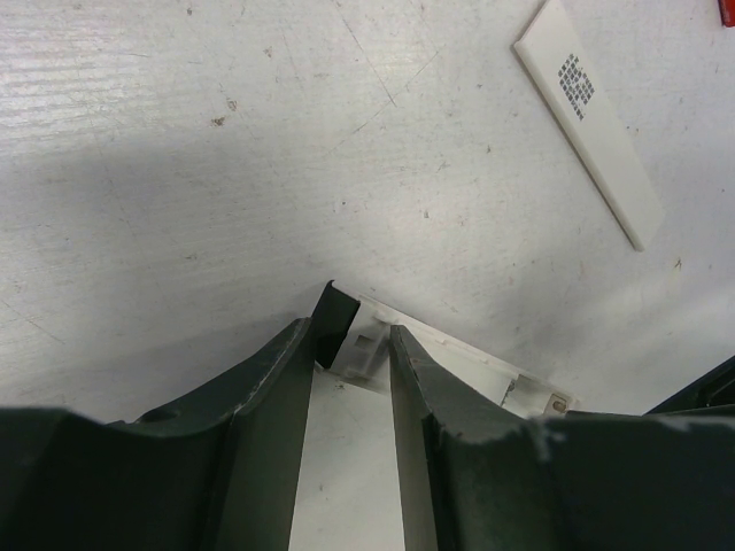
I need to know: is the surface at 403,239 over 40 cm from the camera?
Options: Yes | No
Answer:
No
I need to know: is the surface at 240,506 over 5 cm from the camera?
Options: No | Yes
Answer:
Yes
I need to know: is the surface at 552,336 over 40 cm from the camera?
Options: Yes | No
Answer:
No
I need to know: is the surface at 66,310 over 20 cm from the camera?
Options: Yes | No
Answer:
No
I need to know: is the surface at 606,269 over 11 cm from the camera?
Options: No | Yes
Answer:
Yes
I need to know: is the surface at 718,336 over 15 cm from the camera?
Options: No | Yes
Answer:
Yes
